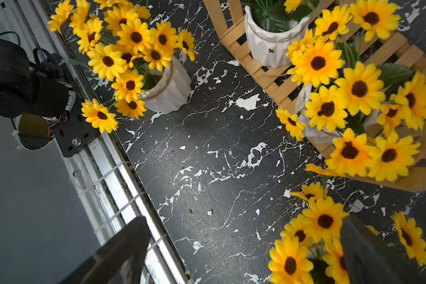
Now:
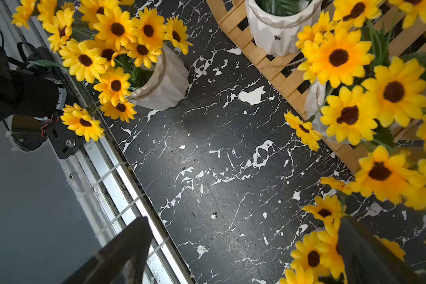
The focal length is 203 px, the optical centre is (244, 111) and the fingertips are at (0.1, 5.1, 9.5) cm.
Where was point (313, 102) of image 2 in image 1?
[301, 105]
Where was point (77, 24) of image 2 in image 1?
[103, 31]
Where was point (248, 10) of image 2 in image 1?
[246, 27]
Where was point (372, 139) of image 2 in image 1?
[345, 127]
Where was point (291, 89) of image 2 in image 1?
[283, 96]
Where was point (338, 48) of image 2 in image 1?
[318, 55]
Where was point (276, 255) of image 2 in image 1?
[268, 250]
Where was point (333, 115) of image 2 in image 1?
[315, 109]
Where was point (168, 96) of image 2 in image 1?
[173, 100]
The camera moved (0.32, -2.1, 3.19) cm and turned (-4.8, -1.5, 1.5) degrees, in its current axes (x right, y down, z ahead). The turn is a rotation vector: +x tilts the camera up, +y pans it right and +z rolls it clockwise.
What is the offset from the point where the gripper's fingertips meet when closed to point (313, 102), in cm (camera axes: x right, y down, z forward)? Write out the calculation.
In image 1: (301, 105)
Lens distortion: small
Without the rotation = (301, 105) rotated by (4.8, 1.5, -1.5) degrees = (307, 86)
Parallax in y = 86 - 102 = -16 px
Pixels from centre = 86 - 111 = -25 px
Depth = (focal length * move down - pixels from centre * move ahead) / parallax = (203 * (-2.1) - (-25) * 3.19) / (-16) = (-426.3 - (-79.75)) / (-16) = -346.55 / (-16) = 21.7 cm
Right of the camera: about 7.3 cm
Down from the camera: about -0.8 cm
Offset = (right, down, depth) - fingertips = (7.3, -0.8, 21.7) - (0.1, 5.1, 9.5) = (7.2, -5.9, 12.2) cm
If I closed now, would that point be between the fingertips? no
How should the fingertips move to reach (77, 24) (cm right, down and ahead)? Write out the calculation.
In image 1: (103, 31)
Lens distortion: small
Without the rotation = (103, 31) rotated by (4.8, 1.5, -1.5) degrees = (104, 16)
Parallax in x = 104 - 77 = 27 px
Pixels from centre = 104 - 244 = -140 px
Depth = (focal length * move right - pixels from centre * move ahead) / parallax = (203 * 0.32 - (-140) * 3.19) / 27 = (64.96 - (-446.6)) / 27 = 511.56 / 27 = 18.9 cm
Right of the camera: about -15.6 cm
Down from the camera: about -7.6 cm
Offset = (right, down, depth) - fingertips = (-15.6, -7.6, 18.9) - (0.1, 5.1, 9.5) = (-15.7, -12.7, 9.4) cm
If I closed now, would that point be between the fingertips? no
